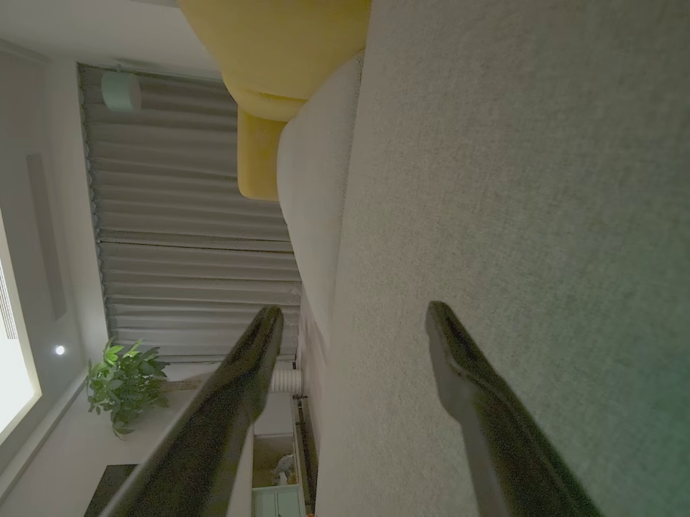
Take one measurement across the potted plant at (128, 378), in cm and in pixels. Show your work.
Real span ≈ 69.7 cm
Edges: (102, 352), (156, 406)
Span in pixels = √((156 - 102)² + (406 - 352)²) = 76 px
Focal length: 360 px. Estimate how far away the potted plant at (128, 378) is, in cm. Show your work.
Distance = focal length · real span / span in pixels = 360 · 69.7 / 76 = 330.2 cm
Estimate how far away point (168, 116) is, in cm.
325.3
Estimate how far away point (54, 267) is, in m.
3.289
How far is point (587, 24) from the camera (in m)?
0.104
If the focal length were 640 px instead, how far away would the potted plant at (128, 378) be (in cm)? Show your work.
Distance = focal length · real span / span in pixels = 640 · 69.7 / 76 = 586.9 cm
